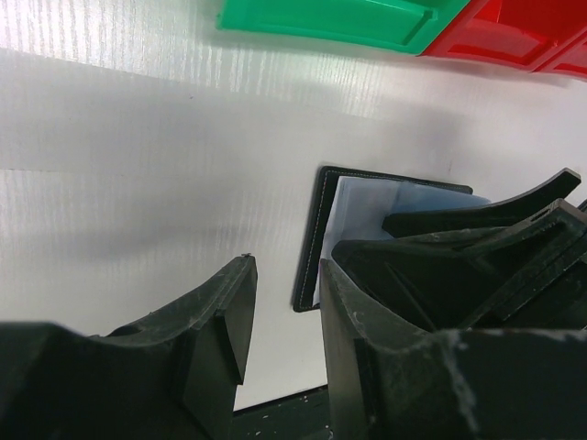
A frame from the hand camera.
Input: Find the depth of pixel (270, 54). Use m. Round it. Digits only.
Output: 0.19
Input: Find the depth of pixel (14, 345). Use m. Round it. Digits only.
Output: 0.03
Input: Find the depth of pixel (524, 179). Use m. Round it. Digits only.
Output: 0.36
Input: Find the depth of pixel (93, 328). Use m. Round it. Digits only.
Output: 0.20
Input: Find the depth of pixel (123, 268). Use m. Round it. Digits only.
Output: 0.19
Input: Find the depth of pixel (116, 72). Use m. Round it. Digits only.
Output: 0.16
